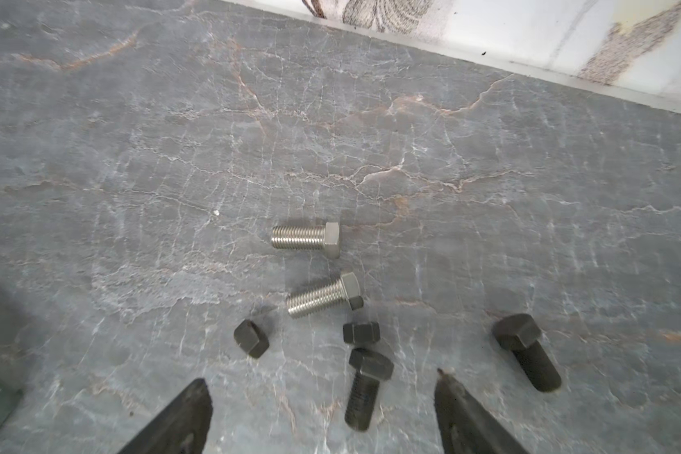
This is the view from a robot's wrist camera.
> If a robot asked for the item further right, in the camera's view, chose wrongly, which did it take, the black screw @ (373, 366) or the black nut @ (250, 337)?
The black nut.
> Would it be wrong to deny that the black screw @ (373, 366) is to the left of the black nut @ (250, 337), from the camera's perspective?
No.
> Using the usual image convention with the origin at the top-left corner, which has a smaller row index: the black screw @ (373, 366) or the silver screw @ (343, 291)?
The silver screw.
